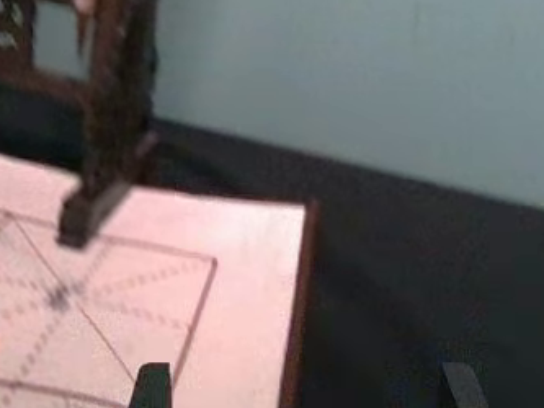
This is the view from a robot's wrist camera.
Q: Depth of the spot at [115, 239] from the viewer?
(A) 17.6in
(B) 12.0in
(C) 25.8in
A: (B) 12.0in
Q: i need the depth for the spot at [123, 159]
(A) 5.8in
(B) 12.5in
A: (B) 12.5in
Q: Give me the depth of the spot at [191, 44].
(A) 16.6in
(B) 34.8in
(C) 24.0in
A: (A) 16.6in
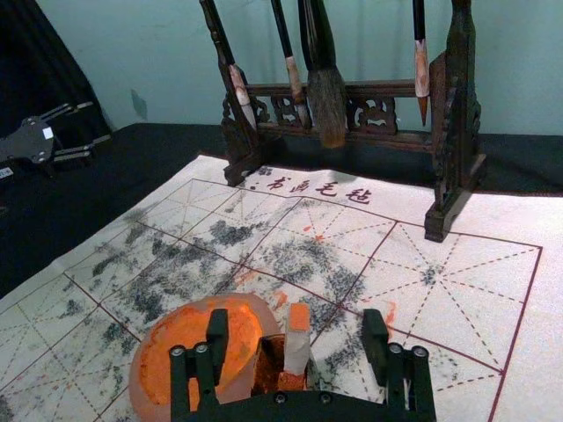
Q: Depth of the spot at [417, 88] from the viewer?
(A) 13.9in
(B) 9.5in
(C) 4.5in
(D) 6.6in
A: (B) 9.5in
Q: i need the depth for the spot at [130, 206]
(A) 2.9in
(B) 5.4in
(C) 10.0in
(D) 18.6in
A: (D) 18.6in
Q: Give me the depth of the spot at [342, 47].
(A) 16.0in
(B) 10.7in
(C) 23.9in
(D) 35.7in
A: (A) 16.0in
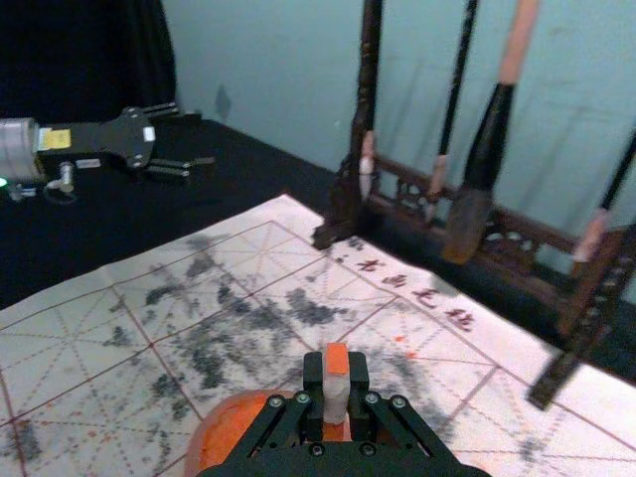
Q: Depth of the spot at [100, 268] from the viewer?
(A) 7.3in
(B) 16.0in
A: (B) 16.0in
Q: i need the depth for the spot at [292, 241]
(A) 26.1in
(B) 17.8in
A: (B) 17.8in
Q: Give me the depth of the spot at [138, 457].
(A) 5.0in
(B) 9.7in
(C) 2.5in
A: (B) 9.7in
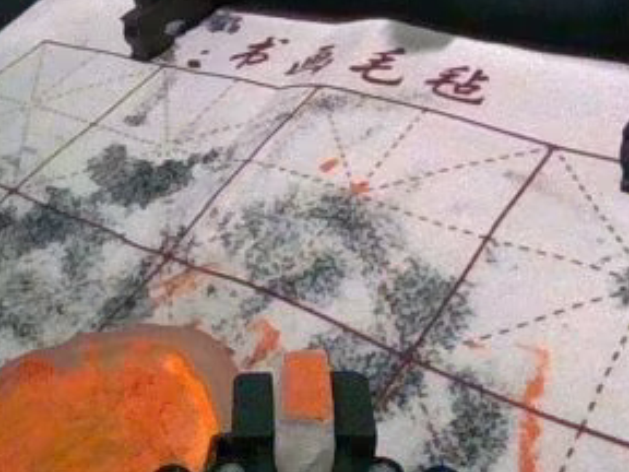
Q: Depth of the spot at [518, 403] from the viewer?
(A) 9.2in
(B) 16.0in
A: (A) 9.2in
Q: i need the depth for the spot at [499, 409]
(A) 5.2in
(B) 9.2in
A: (B) 9.2in
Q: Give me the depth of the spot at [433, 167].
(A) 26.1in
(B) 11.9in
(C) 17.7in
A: (B) 11.9in
